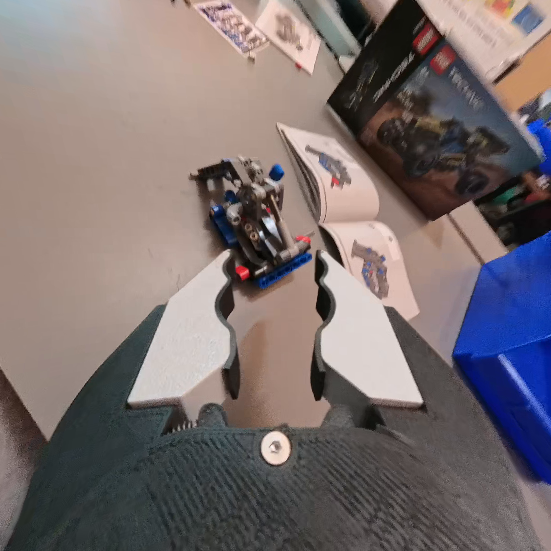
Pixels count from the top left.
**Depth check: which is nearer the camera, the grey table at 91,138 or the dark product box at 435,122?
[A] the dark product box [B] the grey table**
B

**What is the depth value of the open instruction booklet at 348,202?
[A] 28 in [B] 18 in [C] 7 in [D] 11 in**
D

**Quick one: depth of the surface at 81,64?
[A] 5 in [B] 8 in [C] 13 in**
B

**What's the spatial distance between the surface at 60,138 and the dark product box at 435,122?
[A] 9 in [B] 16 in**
B

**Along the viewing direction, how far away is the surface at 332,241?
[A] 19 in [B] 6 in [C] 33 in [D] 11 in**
D

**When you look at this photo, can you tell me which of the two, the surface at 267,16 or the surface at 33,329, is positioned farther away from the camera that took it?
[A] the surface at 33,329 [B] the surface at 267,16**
B

